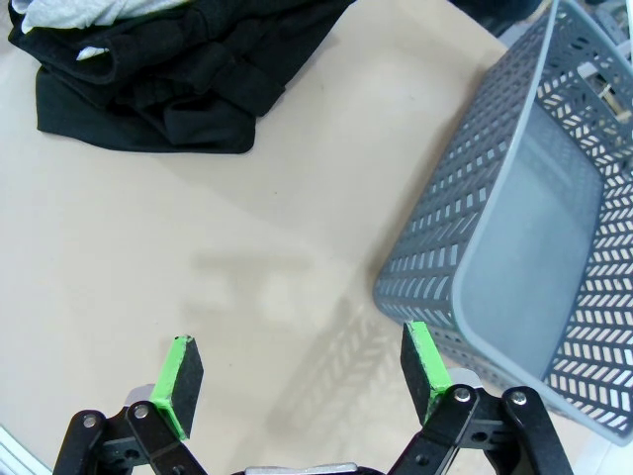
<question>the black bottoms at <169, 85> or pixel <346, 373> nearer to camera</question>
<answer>the black bottoms at <169, 85></answer>
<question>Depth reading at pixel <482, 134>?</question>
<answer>21.4 cm</answer>
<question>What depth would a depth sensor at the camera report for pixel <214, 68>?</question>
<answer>19.0 cm</answer>
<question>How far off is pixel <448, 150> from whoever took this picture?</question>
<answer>27.7 cm</answer>
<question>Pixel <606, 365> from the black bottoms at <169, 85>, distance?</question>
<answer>39.8 cm</answer>
